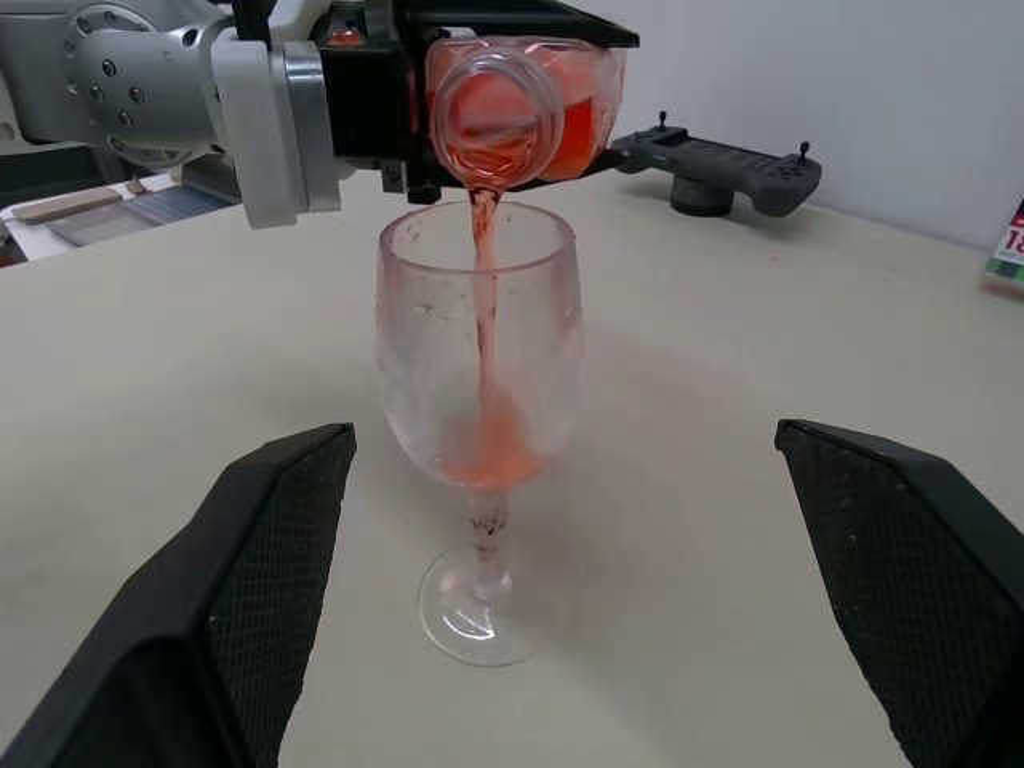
Would a 4 in slot accommodate the bottle at 524,108 widthwise? (yes/no)
Answer:
yes
